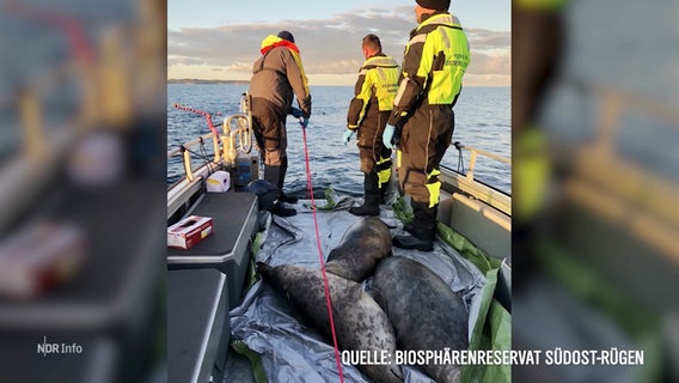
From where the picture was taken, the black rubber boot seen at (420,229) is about 421 cm away.
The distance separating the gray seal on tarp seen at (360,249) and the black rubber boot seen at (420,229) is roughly 61 cm.
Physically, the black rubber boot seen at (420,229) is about 40 cm in length.
